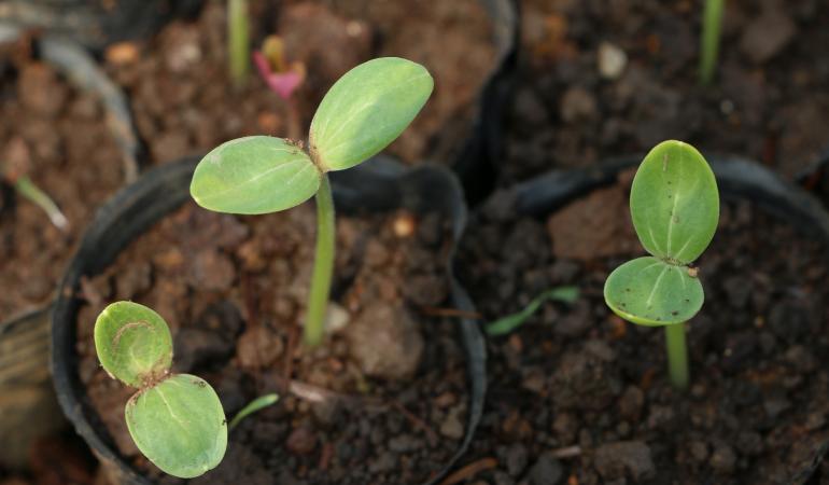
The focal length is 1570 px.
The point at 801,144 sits 50.3cm from the camera.
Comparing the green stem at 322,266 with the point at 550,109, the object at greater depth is the point at 550,109.
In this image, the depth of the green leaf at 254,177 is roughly 36.2cm.
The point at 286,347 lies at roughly 44.6cm from the camera.
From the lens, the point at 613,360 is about 44.0cm away.
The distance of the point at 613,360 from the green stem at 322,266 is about 8.8cm.
